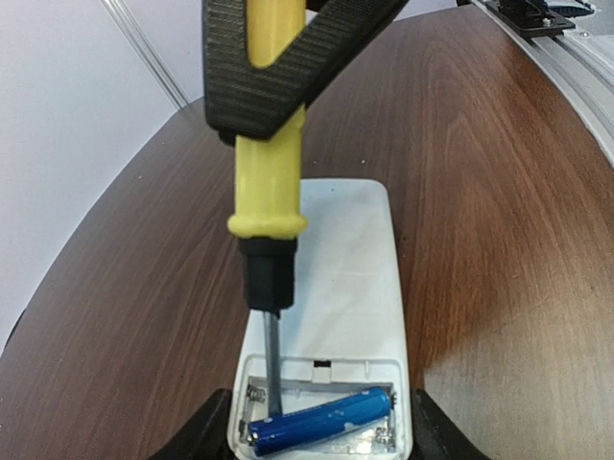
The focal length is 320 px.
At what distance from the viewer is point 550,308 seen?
0.100 meters

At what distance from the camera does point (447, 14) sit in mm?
398

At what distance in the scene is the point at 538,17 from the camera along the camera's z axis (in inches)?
10.13

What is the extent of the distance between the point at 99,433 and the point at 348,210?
0.207 metres

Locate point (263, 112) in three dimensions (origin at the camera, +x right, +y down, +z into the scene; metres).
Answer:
(-0.011, -0.028, 0.067)

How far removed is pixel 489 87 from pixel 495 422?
0.237 meters

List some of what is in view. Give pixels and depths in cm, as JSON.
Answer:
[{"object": "white remote control", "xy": [345, 260], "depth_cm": 12.3}, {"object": "yellow-handled screwdriver", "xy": [269, 172], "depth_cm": 7.1}]

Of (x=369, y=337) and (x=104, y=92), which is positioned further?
(x=104, y=92)

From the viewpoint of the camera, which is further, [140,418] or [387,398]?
[140,418]

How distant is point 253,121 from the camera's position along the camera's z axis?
0.067 metres

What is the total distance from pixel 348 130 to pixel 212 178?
14.5 centimetres

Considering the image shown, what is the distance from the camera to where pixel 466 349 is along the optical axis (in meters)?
0.107

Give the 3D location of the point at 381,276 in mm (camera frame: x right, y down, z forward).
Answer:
(24, 14, 117)

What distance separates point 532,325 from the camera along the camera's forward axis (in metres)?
0.100

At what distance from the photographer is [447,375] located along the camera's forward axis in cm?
10.4

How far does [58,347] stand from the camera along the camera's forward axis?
24.3cm

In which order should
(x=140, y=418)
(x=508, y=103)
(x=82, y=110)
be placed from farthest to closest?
(x=82, y=110), (x=508, y=103), (x=140, y=418)

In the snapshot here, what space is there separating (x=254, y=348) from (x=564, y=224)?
141mm
